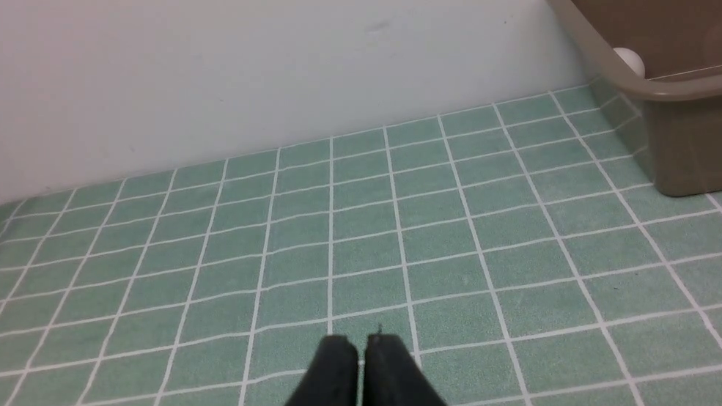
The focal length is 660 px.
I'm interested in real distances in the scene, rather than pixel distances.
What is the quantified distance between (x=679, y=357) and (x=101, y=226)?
0.425 m

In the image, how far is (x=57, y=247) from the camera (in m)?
0.519

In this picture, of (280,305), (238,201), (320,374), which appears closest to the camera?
(320,374)

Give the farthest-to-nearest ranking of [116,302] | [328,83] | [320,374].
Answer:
[328,83] > [116,302] > [320,374]

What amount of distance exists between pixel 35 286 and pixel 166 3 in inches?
9.49

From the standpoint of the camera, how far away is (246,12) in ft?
1.766

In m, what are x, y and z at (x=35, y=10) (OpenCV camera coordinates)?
(-0.259, -0.153, 0.528)

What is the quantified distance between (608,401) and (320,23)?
37.0 cm

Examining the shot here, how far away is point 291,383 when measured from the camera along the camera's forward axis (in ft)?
1.144

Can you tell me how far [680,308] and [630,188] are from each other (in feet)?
0.383

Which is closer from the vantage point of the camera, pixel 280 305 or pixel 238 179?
pixel 280 305

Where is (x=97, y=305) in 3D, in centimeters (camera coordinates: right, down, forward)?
(-17.8, 7.0, 44.2)

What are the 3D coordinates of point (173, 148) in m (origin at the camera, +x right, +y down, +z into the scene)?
(-0.170, -0.050, 0.599)

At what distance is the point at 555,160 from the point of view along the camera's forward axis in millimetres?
488

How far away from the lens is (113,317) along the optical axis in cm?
42.7

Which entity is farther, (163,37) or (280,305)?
(163,37)

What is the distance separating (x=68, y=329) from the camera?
426mm

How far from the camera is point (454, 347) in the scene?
35.0 centimetres

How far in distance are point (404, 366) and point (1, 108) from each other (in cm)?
57.6

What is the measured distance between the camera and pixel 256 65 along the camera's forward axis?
0.563m

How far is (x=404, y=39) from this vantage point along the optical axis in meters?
0.557

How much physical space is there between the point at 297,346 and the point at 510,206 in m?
0.175

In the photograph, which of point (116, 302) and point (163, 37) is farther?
point (163, 37)
